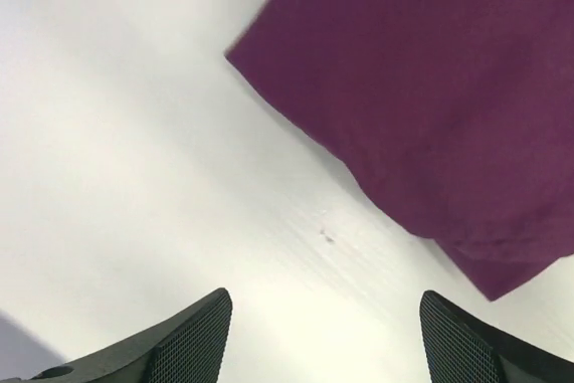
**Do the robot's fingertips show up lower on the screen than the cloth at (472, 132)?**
yes

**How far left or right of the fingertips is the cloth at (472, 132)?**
right by 0.073 m

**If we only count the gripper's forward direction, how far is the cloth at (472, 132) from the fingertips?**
0.089 m

